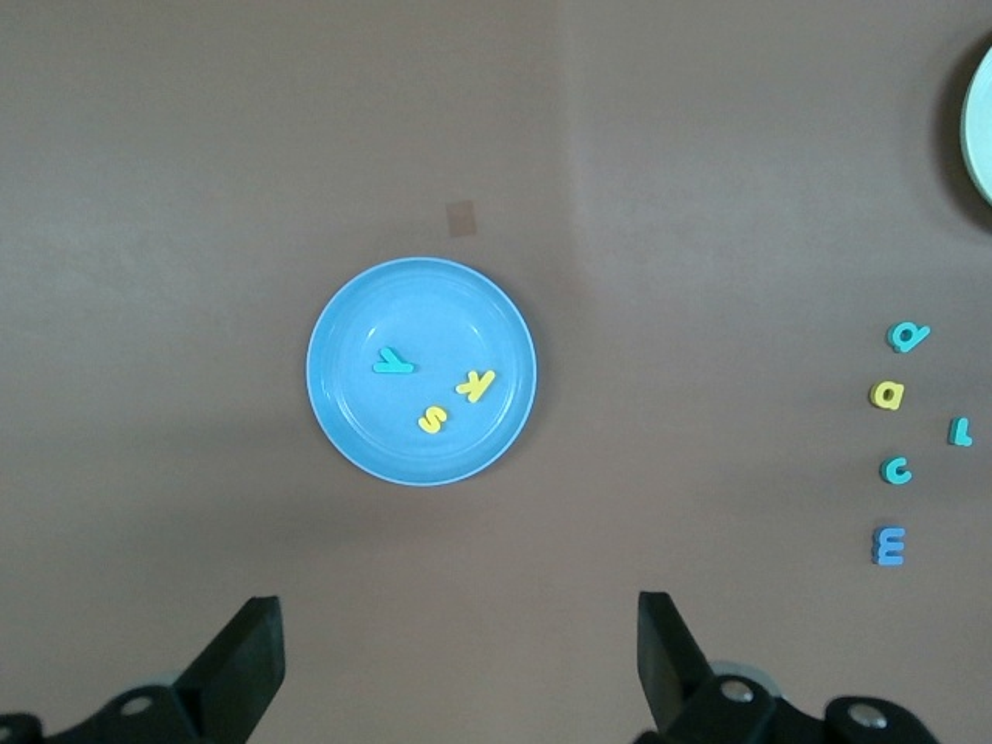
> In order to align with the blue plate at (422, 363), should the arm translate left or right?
Left
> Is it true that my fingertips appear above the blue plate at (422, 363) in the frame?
No
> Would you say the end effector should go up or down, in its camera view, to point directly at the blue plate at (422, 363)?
Up
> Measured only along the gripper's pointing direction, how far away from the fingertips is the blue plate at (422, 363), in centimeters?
37.6 cm
